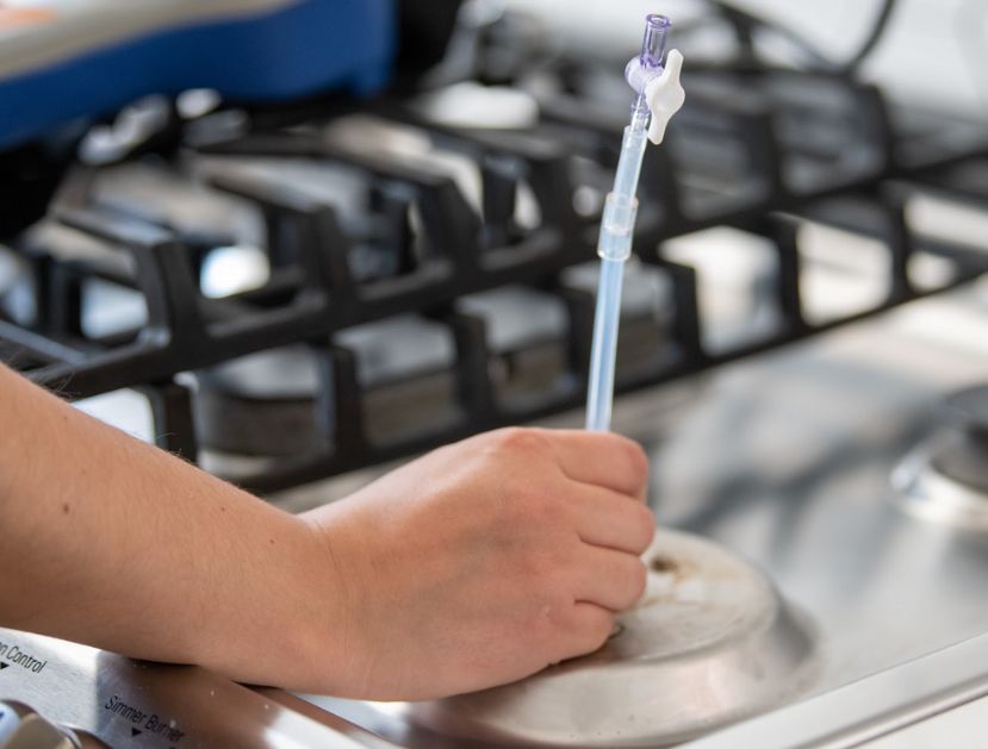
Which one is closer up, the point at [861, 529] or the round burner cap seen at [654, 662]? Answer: round burner cap seen at [654, 662]
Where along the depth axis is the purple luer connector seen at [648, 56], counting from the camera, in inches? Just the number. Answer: 23.8
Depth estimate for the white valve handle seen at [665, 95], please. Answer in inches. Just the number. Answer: 23.6
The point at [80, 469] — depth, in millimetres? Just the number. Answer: 556
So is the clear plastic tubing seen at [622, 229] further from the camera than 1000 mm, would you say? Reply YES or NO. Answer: NO.
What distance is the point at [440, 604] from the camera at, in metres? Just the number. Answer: 0.607
